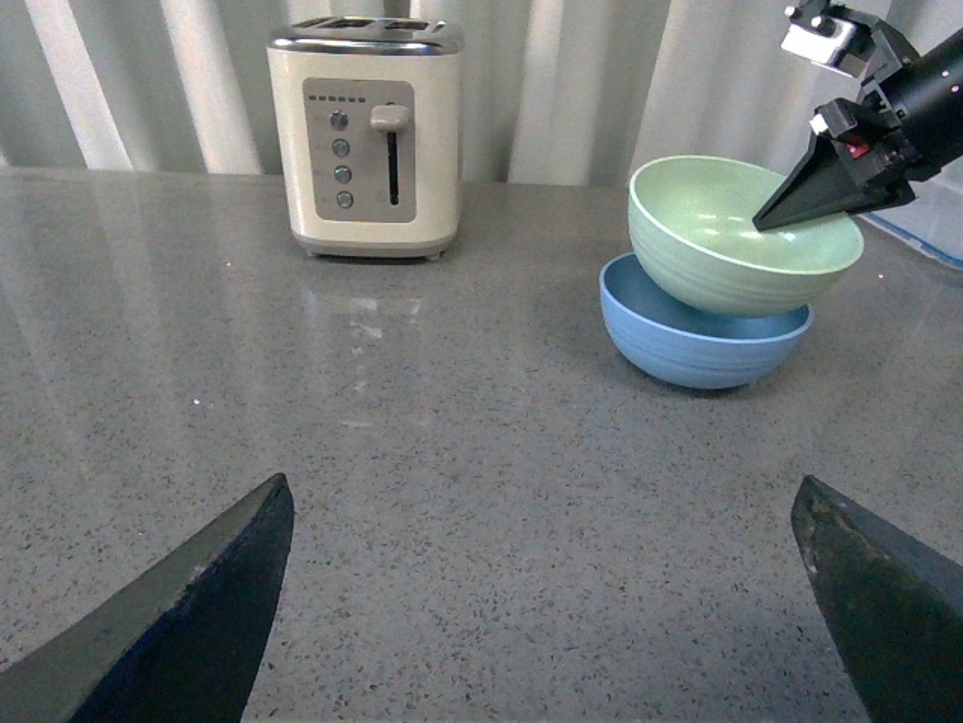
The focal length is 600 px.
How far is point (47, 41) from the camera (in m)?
0.675
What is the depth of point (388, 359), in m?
0.410
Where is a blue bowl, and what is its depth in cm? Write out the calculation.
Location: (689, 347)
Endpoints: (602, 303), (784, 358)
Size in the image = √((784 - 602)² + (358 - 303)²) = 190 px
True size ≈ 11.1 cm
Distance from the camera = focal length · true size / size in the image = 600 · 11.1 / 190 = 35.1 cm
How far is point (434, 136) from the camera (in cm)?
47.5
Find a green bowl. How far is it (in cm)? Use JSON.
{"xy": [694, 204], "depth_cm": 42.7}
